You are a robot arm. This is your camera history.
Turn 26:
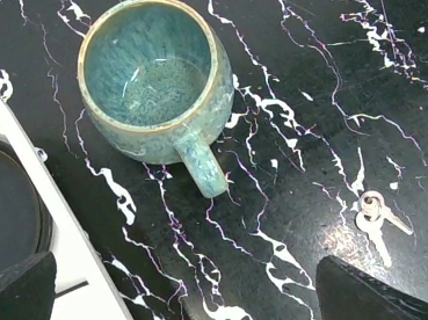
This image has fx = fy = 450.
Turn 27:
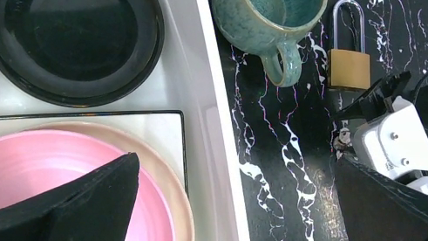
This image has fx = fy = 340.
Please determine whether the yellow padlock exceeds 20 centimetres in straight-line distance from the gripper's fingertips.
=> Yes
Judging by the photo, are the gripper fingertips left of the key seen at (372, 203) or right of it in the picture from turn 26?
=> Left
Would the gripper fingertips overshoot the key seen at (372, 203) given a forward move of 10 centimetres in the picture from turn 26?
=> No
